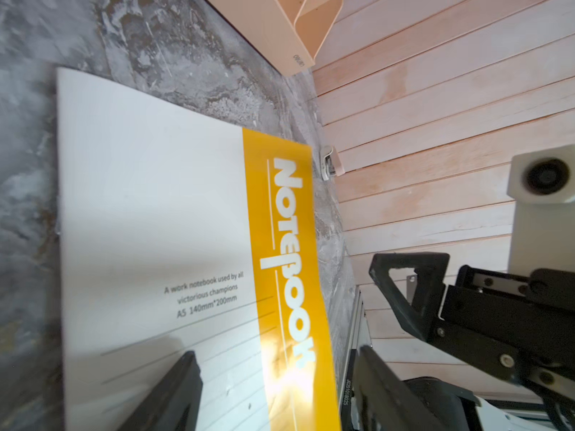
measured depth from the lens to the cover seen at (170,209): 11.6 centimetres
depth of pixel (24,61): 7.8 centimetres
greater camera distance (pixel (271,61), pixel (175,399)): Pixel (271,61)
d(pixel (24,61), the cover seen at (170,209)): 6.7 centimetres
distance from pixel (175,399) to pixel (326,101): 63.0 centimetres
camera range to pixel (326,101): 60.2 centimetres
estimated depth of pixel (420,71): 53.2 centimetres
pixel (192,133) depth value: 14.4 centimetres
